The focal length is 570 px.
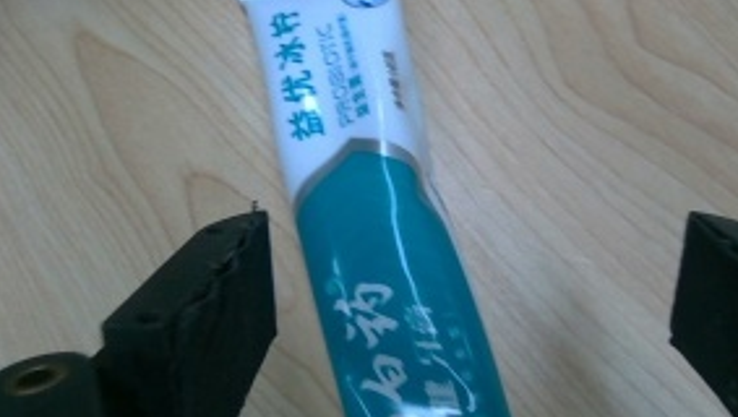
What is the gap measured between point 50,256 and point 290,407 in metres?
0.072

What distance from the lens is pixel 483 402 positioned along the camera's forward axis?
109 mm

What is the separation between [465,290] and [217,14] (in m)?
0.107

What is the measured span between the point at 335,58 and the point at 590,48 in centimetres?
7.1

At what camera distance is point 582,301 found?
13.4 cm

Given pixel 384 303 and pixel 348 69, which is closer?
pixel 384 303

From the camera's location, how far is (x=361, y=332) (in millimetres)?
115

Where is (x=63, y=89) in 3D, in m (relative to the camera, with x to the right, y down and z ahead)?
(-0.083, -0.032, 0.163)

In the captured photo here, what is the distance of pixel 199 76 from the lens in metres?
0.160

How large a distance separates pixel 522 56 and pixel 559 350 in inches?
3.11

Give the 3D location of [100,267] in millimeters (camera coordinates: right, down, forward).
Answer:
(-66, 15, 148)

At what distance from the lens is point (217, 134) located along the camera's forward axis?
155mm

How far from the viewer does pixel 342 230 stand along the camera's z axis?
0.400 feet

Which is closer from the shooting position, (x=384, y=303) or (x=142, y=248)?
(x=384, y=303)

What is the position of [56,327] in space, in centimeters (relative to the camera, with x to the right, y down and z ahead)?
(-7.5, 2.9, 14.4)

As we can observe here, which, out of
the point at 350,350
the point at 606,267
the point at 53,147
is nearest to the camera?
the point at 350,350

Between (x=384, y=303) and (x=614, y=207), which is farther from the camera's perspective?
(x=614, y=207)

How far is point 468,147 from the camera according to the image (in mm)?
147

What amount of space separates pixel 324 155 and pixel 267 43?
38 mm

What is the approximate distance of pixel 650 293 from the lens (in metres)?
0.132

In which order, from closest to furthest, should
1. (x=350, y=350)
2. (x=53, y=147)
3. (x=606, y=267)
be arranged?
(x=350, y=350) < (x=606, y=267) < (x=53, y=147)

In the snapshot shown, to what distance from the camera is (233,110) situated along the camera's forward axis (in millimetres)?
156

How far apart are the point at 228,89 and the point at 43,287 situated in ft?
0.222
